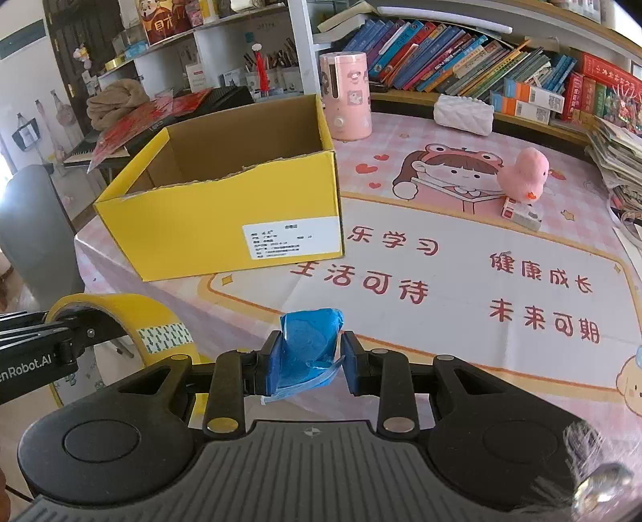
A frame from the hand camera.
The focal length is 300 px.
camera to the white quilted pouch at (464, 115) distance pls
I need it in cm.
46.3

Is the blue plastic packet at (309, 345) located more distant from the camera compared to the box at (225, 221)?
no

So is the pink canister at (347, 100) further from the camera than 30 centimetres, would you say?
yes

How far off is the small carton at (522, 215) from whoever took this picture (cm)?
29.1

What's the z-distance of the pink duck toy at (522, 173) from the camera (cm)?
28.4

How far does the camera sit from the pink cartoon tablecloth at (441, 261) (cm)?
27.8

